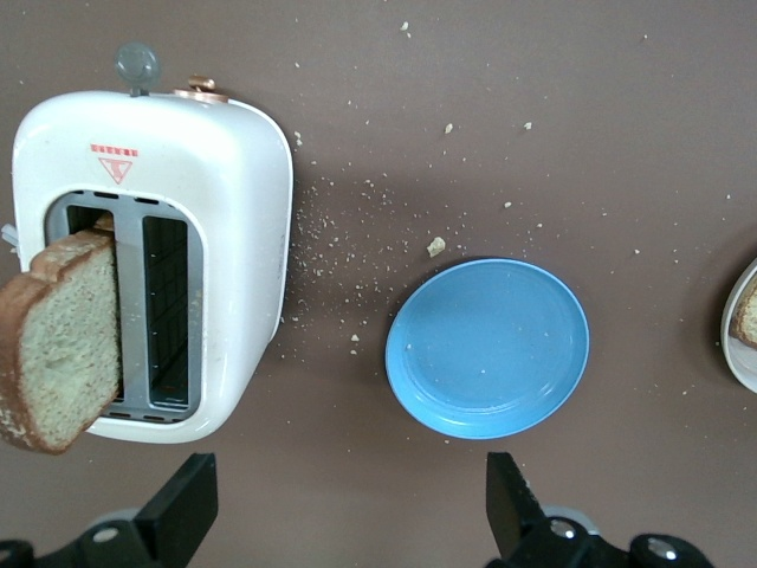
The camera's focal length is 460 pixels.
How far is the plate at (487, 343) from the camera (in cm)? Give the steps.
True span ≈ 19.7 cm
Edge pixels: (386, 348), (588, 348)
Span in pixels = 588 − 386 = 202 px
Distance from the camera = focal length × true span / span in pixels = 460 × 19.7 / 202 = 44.9 cm
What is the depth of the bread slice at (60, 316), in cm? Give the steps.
True span ≈ 11.4 cm
Edge pixels: (60, 239), (60, 452)
Span in pixels = 452 − 239 = 213 px
Distance from the camera = focal length × true span / span in pixels = 460 × 11.4 / 213 = 24.6 cm
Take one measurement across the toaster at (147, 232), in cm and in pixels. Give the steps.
True span ≈ 21.9 cm
Edge pixels: (128, 439), (160, 94)
Span in pixels = √((160 − 128)² + (439 − 94)²) = 346 px
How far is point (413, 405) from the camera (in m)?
0.468
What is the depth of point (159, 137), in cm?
23.8
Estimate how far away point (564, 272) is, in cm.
44.1
